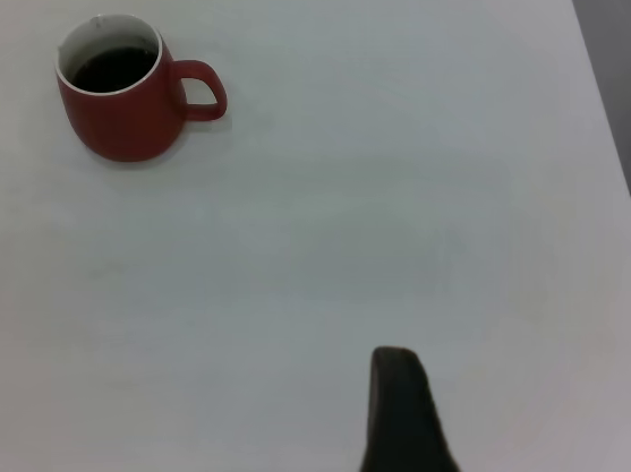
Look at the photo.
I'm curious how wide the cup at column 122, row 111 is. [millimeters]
It measures about 96 mm.
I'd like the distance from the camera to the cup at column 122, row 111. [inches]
I'd say 20.4 in.
